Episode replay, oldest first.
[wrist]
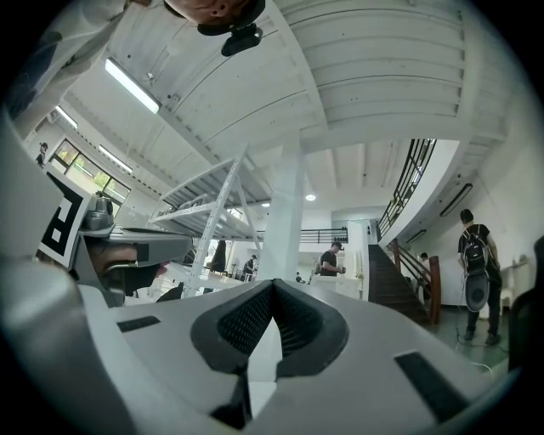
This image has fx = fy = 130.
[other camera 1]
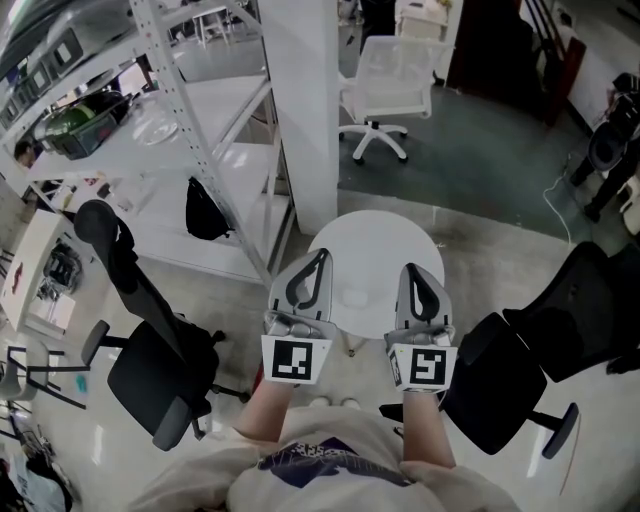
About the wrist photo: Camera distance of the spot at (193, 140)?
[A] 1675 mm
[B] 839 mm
[A] 1675 mm
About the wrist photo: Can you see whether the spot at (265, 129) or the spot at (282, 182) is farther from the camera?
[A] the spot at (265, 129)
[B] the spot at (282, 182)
[A] the spot at (265, 129)
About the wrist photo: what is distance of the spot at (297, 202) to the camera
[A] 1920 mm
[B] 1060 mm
[B] 1060 mm
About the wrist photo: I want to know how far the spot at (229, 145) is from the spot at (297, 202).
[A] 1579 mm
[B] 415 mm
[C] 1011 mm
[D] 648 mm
[A] 1579 mm
